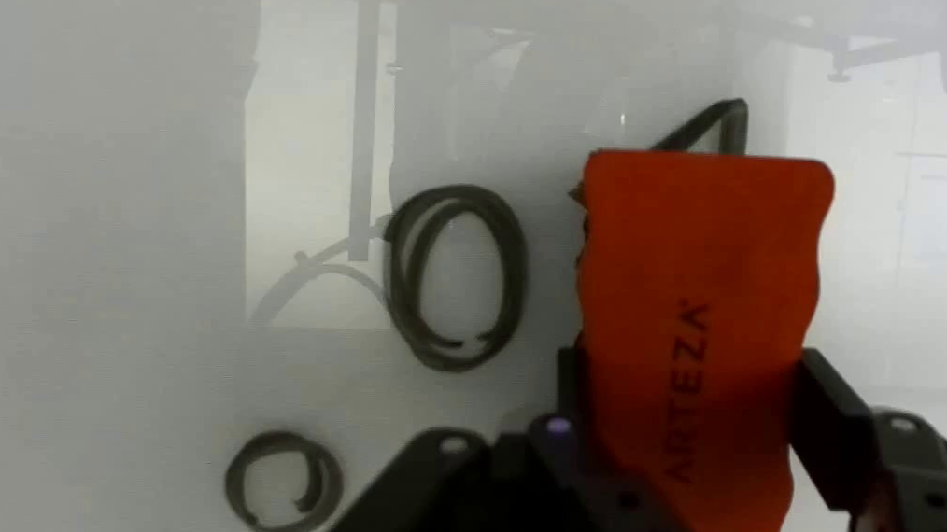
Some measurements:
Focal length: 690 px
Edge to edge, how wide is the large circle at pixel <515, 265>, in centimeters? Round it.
The large circle at pixel <515, 265>: about 4 cm.
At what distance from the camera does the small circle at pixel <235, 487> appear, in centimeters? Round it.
Roughly 20 cm.
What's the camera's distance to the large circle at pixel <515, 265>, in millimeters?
Roughly 192 mm from the viewpoint.
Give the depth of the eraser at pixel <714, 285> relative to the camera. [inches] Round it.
The depth is 6 in.
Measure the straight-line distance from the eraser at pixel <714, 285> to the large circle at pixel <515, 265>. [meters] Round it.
Best guess: 0.06 m.
